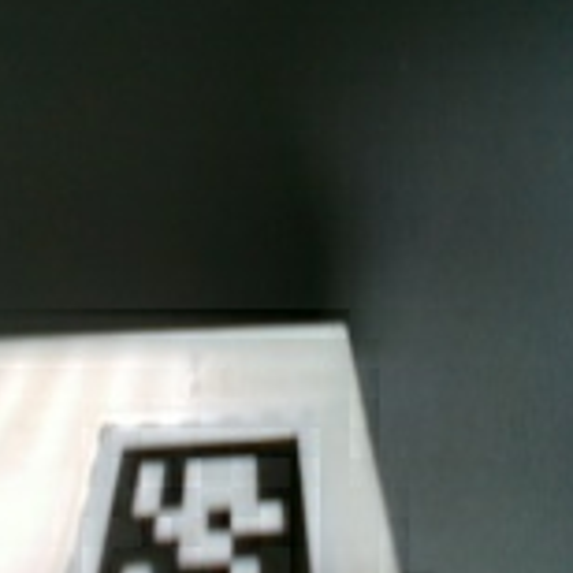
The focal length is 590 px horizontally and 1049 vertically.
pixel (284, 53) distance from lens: 0.09 m
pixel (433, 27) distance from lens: 0.09 m
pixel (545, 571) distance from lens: 0.11 m
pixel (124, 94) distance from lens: 0.09 m
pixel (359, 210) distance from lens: 0.09 m
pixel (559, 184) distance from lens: 0.10 m
